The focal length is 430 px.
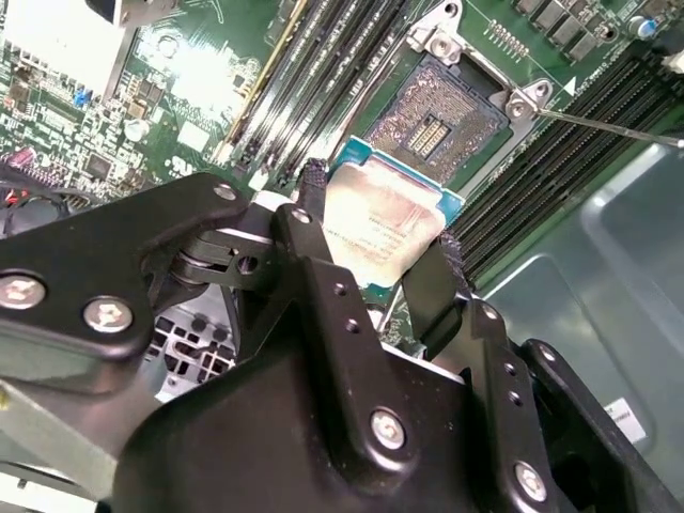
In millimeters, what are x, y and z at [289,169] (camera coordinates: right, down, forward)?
(-26, -43, 217)

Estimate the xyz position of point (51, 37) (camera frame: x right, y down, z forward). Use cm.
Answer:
(-12.5, -9.4, 18.1)

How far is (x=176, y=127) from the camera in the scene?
0.692ft

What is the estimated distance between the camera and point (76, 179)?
230 millimetres

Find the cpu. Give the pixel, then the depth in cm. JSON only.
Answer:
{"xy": [390, 229], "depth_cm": 14.4}

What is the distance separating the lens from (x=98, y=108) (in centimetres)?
20.7

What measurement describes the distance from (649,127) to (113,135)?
0.856 feet

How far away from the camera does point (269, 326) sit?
9.3cm

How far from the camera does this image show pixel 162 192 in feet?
0.302

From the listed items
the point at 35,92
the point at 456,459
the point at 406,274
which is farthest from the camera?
the point at 35,92

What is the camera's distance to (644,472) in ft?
0.275

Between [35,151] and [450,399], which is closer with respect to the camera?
[450,399]

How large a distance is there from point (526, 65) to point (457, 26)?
0.036m

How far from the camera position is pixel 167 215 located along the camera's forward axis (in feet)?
0.284

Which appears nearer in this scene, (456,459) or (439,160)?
(456,459)

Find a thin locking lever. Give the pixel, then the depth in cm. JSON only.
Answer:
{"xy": [609, 127], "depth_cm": 15.4}

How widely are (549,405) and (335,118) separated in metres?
0.153

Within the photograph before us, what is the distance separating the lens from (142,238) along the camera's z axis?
77 mm

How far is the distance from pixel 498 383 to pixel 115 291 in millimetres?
73
